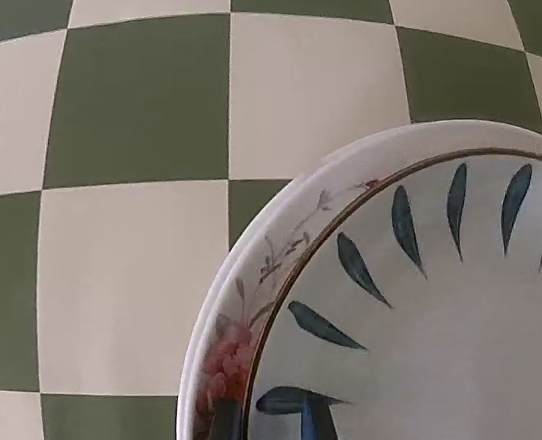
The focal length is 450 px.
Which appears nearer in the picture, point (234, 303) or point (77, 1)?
point (234, 303)

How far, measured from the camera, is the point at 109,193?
185mm

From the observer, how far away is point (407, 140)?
0.132 m

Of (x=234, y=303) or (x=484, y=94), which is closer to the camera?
(x=234, y=303)

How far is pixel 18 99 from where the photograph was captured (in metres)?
0.193

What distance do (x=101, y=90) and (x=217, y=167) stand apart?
0.069m

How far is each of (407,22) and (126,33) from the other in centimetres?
14.3

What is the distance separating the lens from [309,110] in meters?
0.200

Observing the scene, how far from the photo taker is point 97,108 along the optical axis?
0.635 feet

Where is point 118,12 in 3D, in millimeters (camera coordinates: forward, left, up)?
(207, 77, 110)

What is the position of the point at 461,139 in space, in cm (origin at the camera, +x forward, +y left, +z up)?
(13.3, -6.0, 2.7)

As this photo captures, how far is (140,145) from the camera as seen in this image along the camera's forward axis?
0.626 feet

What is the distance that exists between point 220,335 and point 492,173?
9.9cm

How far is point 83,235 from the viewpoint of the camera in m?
0.180

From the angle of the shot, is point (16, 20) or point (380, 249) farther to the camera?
point (16, 20)

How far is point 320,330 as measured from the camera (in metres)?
0.128

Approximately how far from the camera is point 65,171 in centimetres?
18.6

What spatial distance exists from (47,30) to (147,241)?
0.433 ft

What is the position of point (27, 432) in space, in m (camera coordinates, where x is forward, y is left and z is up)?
(0.159, 0.107, -0.088)

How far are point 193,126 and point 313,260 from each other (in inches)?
3.90

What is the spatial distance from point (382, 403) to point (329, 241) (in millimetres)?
57
